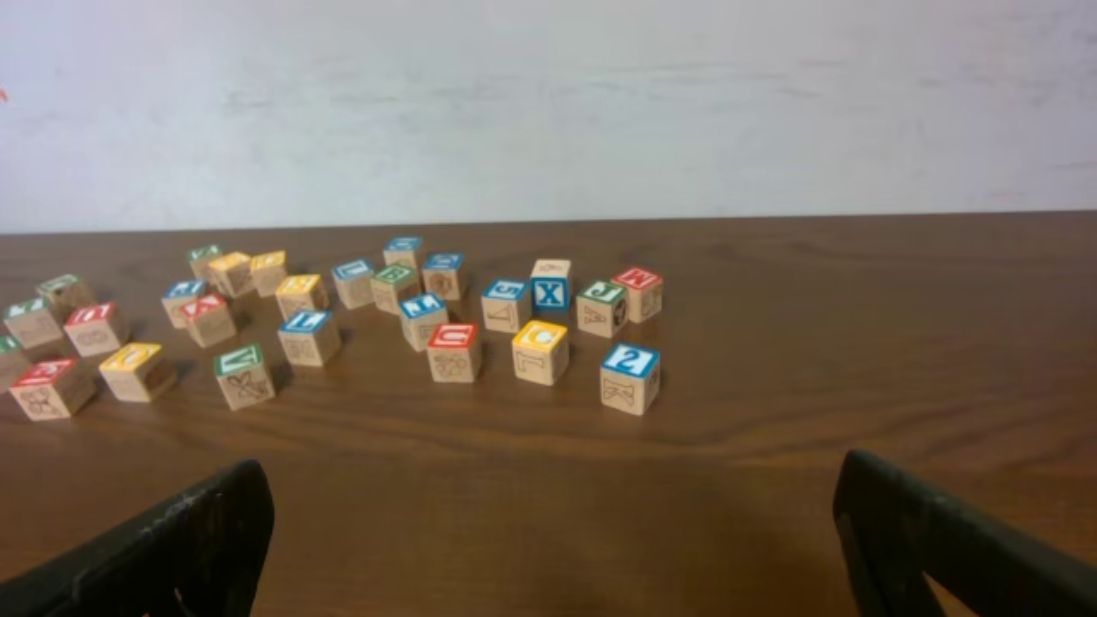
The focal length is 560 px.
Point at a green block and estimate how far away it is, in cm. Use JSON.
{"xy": [237, 360], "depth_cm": 37.8}
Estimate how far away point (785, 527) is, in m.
0.273
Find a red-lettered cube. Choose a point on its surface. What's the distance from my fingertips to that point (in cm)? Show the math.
Where the fingertips would meet: pixel (541, 509), depth ≈ 9.5 cm
Red-lettered cube: pixel (455, 350), depth ≈ 37.4 cm
Forward = object depth − fingertip depth = 37.4 − 9.5 = 27.9 cm
Right of the fingertips ≈ -5.9 cm
Down from the fingertips ≈ -0.5 cm
Total distance = √(forward² + right² + down²) = √(27.9² + (-5.9)² + (-0.5)²) = 28.5 cm
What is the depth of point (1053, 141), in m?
0.528
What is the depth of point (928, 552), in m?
0.072
